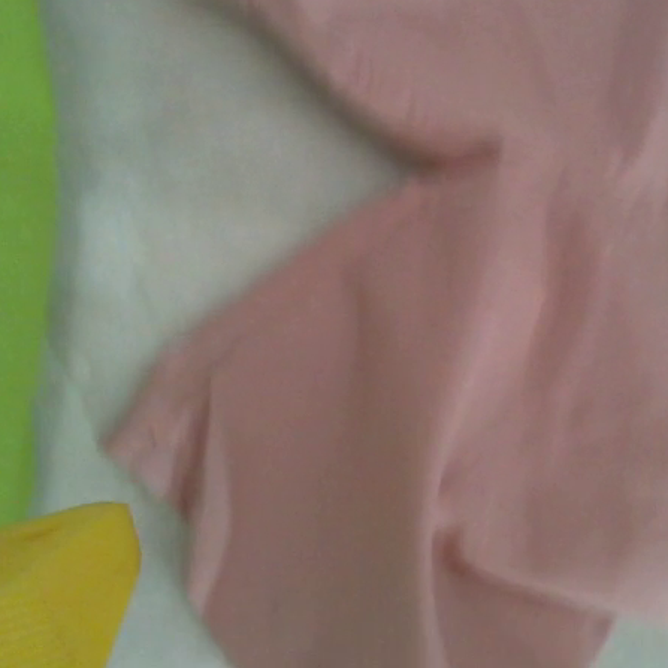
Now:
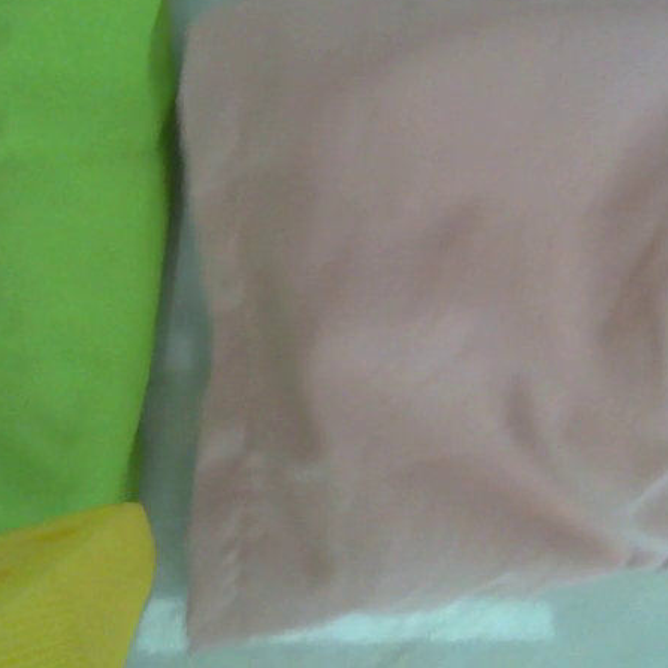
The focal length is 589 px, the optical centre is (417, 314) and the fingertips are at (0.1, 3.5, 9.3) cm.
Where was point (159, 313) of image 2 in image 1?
[49, 315]
